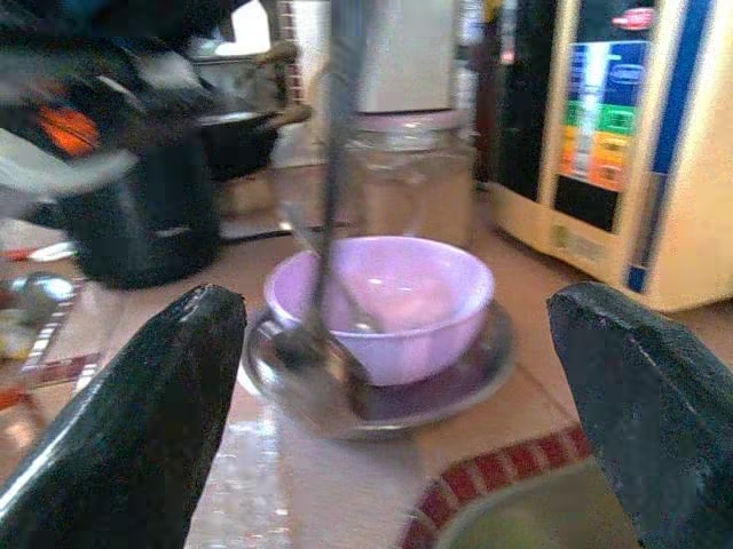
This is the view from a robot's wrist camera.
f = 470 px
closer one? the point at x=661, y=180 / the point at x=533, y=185 The point at x=661, y=180.
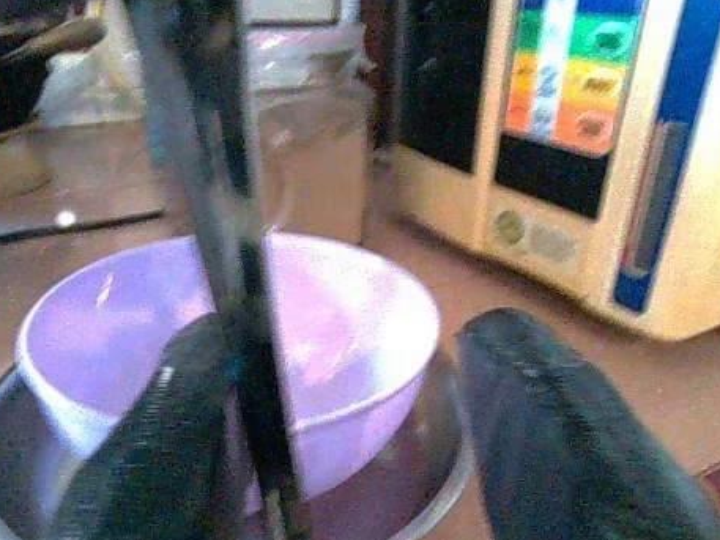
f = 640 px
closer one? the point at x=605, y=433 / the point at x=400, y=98 The point at x=605, y=433.
